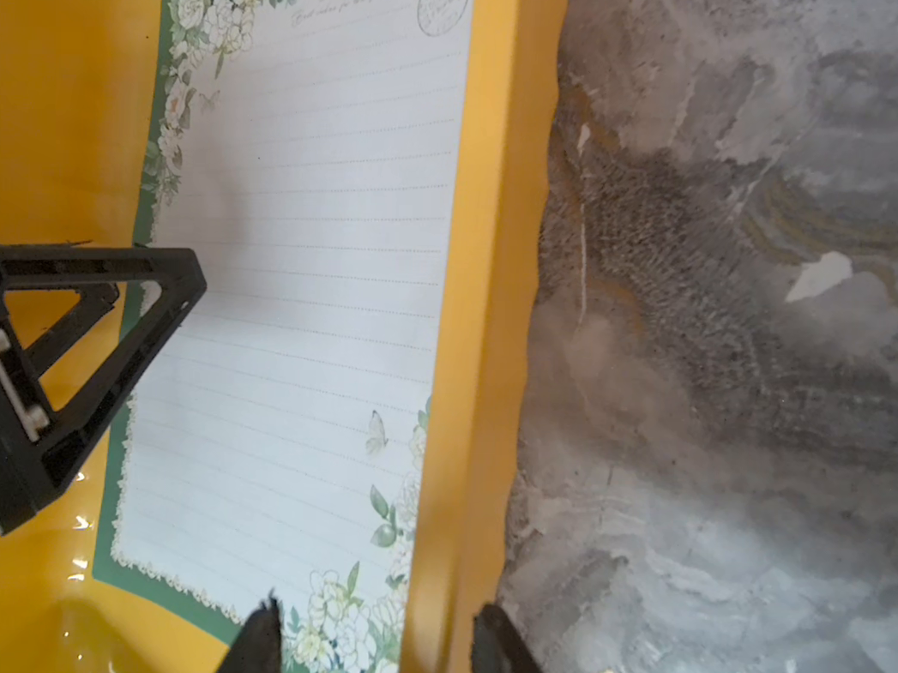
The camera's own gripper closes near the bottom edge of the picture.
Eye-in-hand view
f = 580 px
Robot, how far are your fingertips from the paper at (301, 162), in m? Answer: I estimate 0.155 m.
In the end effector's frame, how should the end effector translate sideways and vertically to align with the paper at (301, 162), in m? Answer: It's 0.030 m left and 0.041 m up.
